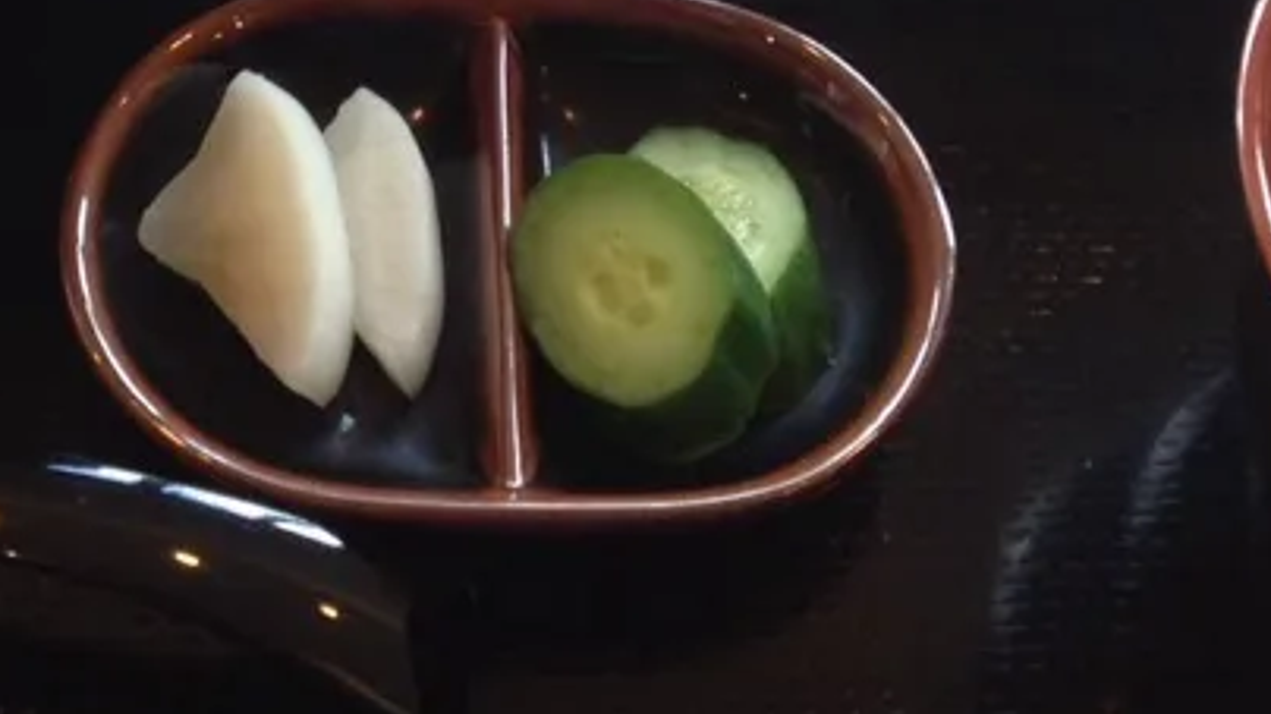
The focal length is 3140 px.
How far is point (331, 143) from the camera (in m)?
0.406
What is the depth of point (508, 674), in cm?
37.6
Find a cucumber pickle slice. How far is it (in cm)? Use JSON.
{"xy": [643, 303], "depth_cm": 37.4}
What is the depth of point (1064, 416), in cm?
39.9
